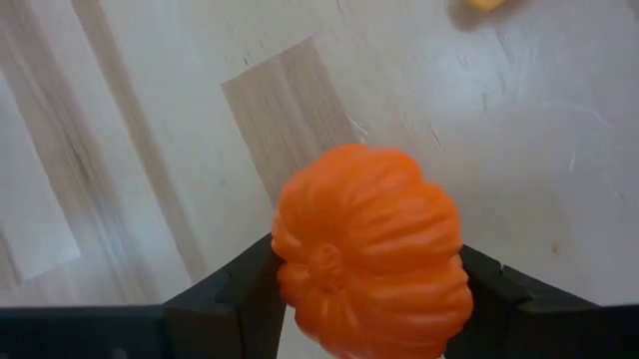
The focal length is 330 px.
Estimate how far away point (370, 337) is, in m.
0.071
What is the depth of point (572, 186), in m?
0.105
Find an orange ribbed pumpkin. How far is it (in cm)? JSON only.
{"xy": [369, 248], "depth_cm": 7.1}
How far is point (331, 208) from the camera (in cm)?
7.6
